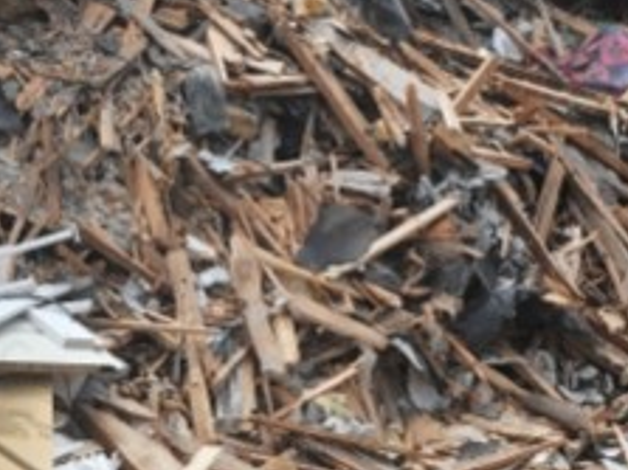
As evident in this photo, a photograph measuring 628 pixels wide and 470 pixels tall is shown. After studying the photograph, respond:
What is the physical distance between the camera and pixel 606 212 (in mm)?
8165

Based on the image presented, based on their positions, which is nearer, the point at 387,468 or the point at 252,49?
the point at 387,468

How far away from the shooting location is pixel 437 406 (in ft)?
23.9

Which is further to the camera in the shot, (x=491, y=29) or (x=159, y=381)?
(x=491, y=29)

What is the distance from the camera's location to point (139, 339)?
7020mm

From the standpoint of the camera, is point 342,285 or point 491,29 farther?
point 491,29

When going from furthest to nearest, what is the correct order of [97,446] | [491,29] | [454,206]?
[491,29] > [454,206] > [97,446]

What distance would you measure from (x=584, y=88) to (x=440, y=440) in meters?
2.63

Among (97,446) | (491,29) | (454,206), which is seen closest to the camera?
(97,446)

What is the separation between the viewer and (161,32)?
312 inches

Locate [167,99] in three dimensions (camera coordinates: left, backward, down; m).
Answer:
(0.61, -7.71, -0.56)

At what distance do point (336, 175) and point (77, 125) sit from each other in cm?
111

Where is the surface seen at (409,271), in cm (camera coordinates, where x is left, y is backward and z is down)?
(-38, -749, 15)

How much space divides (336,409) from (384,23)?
8.16 ft

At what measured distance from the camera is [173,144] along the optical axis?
755cm

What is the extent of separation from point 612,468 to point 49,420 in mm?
2261

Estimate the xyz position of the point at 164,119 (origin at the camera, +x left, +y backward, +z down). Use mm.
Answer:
(610, -7590, -472)

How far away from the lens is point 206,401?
6.80m

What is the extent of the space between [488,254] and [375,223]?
48cm

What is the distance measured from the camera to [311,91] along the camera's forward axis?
8.08m

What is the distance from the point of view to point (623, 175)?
8.64m

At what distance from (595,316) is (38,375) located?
102 inches

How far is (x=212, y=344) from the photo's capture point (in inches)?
277
